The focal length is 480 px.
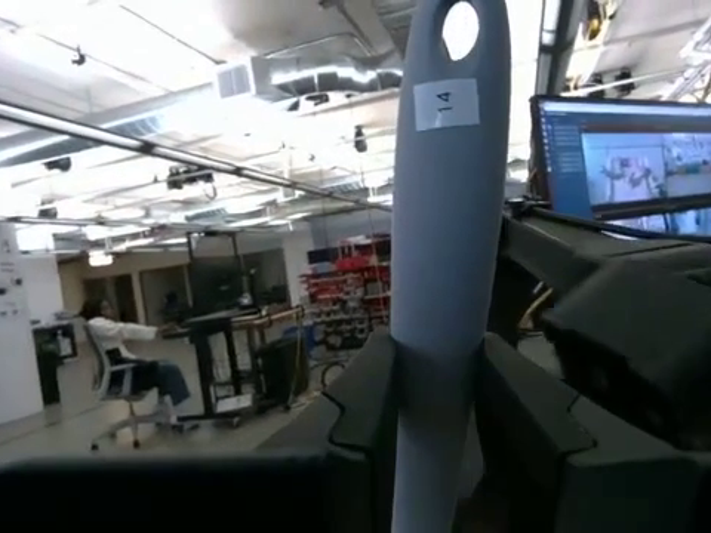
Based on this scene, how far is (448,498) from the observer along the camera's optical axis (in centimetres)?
10.0

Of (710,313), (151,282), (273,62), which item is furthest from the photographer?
(151,282)

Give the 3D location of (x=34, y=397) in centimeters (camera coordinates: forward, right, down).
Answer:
(489.1, -312.6, 128.4)

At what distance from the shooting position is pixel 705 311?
11.4cm

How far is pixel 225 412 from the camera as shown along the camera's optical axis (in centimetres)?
407.1

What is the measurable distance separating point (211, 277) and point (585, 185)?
4.10 m

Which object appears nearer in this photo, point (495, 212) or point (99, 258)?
point (495, 212)

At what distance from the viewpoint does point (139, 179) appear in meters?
5.26

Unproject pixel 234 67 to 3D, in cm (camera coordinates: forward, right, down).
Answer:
(378.1, -92.4, -153.8)

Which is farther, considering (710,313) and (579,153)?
(579,153)

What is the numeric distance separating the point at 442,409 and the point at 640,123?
1037 millimetres

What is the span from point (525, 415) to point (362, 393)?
0.98 inches

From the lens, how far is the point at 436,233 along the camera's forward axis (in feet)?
0.29

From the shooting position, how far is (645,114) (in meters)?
0.92

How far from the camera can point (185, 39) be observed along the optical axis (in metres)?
3.52

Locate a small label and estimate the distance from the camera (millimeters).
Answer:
(451, 104), 82 millimeters

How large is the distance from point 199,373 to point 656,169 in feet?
13.19

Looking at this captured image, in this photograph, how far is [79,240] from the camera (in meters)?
5.30
